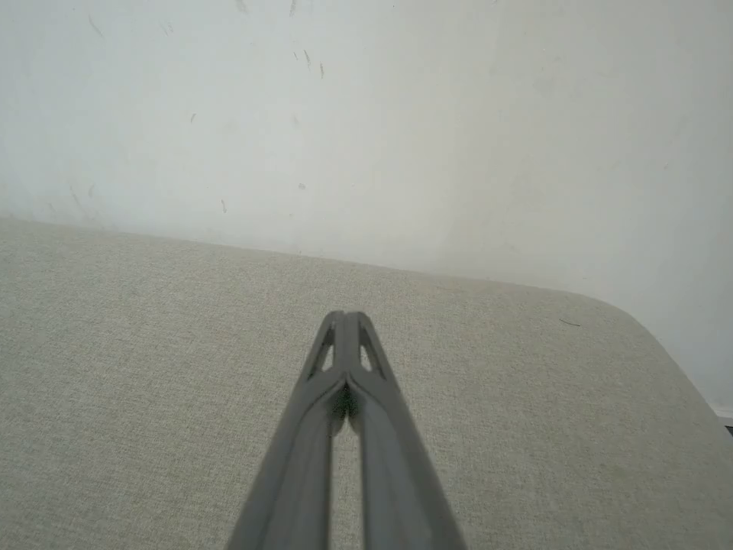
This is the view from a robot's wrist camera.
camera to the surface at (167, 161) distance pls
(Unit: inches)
21.0 in from the camera.
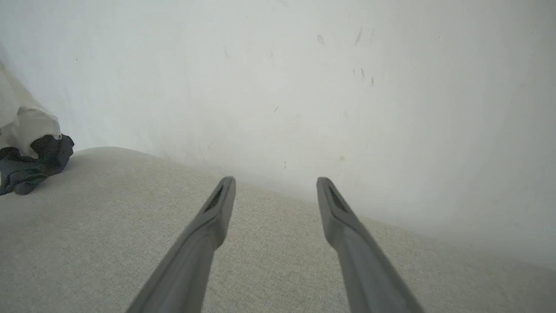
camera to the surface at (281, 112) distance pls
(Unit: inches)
17.3 in from the camera.
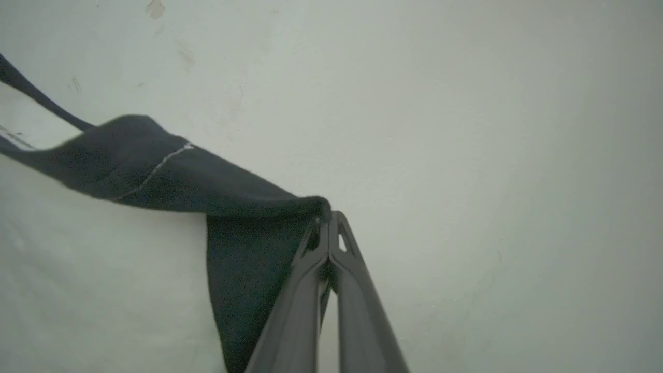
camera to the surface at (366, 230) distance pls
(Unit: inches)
7.6 in from the camera.
